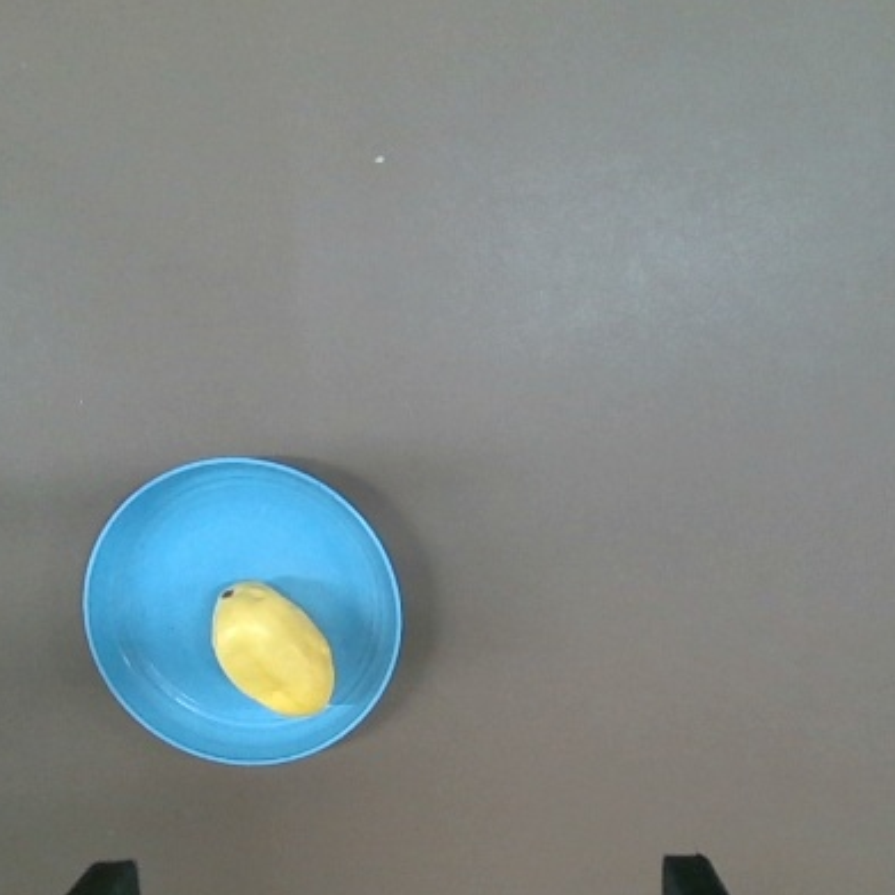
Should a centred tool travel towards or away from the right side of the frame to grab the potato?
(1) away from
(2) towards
1
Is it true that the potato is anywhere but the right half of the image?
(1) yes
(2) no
1
